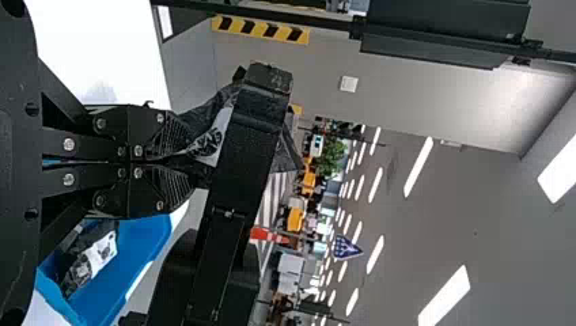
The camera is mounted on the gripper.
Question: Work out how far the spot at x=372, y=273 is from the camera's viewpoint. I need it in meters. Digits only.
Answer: 5.22

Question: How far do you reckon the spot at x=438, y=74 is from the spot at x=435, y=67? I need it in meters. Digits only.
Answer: 0.06

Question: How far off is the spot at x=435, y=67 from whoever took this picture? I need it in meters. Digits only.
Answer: 2.15

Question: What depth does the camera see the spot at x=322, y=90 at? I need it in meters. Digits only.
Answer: 2.47

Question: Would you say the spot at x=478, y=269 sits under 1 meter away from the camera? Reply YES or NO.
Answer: NO

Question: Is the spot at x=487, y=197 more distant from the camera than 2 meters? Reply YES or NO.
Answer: YES

